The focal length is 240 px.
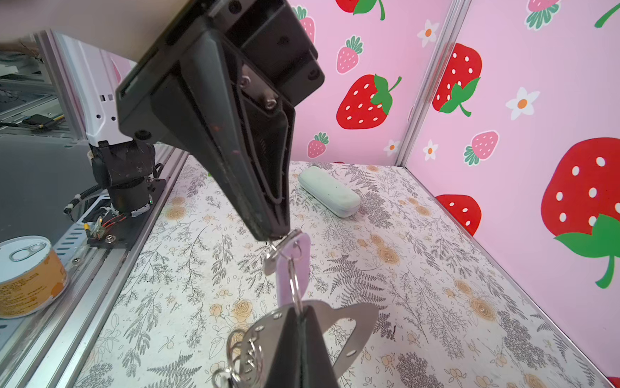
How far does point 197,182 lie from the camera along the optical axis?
58.6 centimetres

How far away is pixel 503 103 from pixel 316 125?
0.480 m

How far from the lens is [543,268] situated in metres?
0.480

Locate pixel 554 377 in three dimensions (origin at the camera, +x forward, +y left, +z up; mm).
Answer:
(363, -353, -248)

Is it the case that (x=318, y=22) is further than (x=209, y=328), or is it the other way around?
(x=318, y=22)

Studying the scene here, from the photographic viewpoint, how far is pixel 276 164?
0.123 metres

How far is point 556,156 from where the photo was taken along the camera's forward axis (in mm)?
464

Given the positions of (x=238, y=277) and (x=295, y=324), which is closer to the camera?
(x=295, y=324)

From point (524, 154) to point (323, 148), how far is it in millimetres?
515

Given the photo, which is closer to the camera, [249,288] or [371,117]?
[249,288]

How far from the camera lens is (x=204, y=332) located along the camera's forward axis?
1.072 ft

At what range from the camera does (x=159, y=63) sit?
0.338ft

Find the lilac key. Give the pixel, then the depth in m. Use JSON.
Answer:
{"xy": [300, 249], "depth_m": 0.109}

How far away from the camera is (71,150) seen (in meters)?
0.601

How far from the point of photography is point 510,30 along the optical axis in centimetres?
54.2

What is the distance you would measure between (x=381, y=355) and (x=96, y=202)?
556 mm

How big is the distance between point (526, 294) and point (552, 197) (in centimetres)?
19.1

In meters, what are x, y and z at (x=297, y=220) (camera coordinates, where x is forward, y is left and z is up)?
(0.537, 0.030, -0.056)
